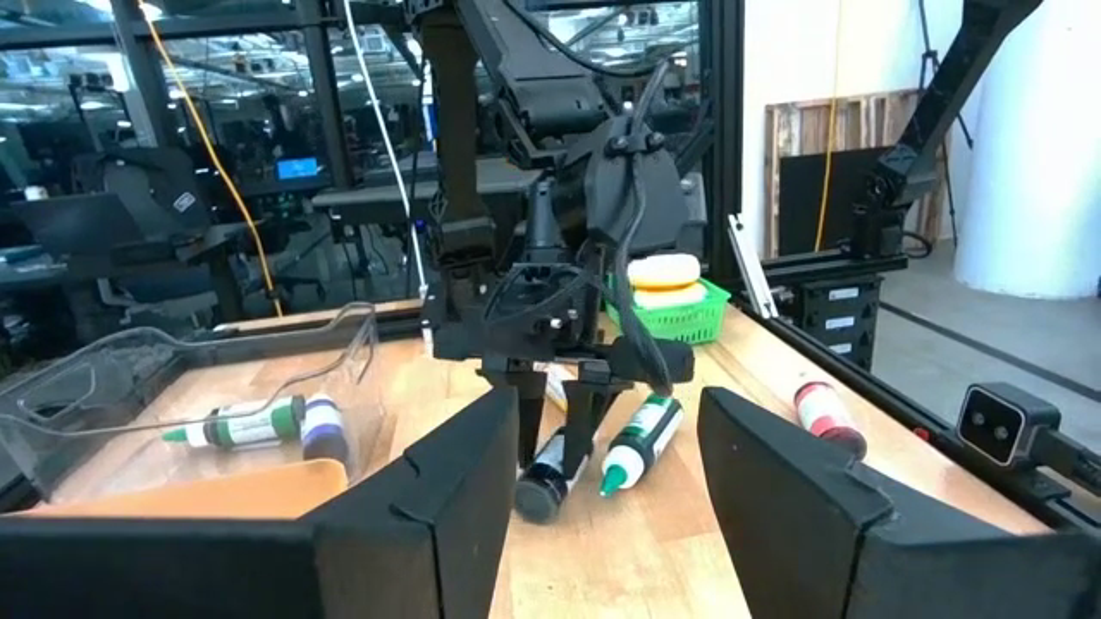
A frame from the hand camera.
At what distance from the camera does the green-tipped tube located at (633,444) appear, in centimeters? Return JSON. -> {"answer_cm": 40.7}
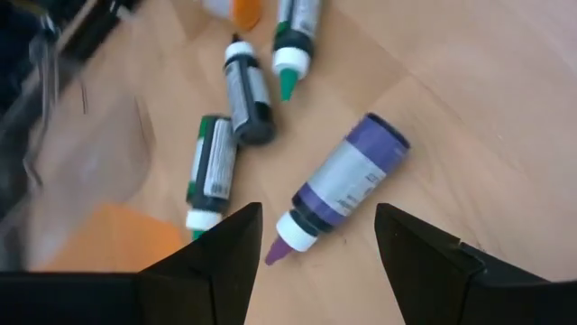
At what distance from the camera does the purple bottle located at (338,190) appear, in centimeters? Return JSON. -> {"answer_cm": 17.2}
